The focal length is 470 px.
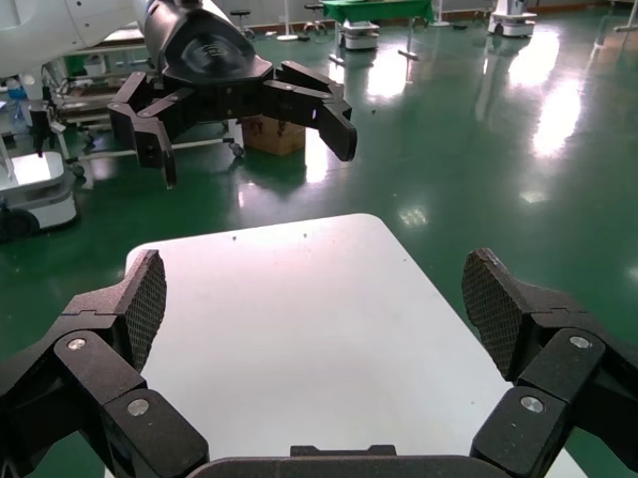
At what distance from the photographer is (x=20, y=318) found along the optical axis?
1712 mm

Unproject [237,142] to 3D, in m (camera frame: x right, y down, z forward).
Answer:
(-0.558, -0.652, 3.130)

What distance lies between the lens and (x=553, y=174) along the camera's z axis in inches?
110.71

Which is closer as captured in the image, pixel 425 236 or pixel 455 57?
pixel 425 236

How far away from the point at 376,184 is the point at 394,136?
2.649ft

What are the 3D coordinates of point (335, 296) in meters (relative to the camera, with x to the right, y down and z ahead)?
(0.029, 0.107, 0.869)

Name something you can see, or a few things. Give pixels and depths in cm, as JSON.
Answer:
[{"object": "white table", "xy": [297, 330], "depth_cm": 79.2}]

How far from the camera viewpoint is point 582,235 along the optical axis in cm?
225.3

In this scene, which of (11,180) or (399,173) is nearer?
(11,180)

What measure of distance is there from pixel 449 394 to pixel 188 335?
0.421 m

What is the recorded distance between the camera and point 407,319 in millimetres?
818

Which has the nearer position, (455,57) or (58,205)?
(58,205)

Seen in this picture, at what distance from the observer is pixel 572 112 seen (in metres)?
3.825

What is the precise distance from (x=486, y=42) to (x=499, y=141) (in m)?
3.718

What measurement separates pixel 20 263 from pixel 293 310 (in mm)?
1751

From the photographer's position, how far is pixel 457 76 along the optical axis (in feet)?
15.693

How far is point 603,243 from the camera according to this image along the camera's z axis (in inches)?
86.97

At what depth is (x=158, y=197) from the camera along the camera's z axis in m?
2.538
